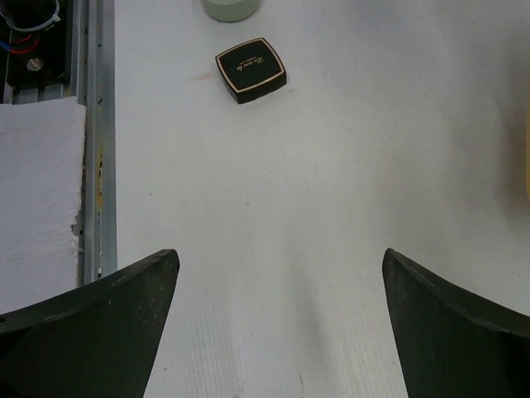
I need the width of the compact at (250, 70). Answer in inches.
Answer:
~2.6 in.
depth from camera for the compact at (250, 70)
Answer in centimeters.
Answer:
~39.7 cm.
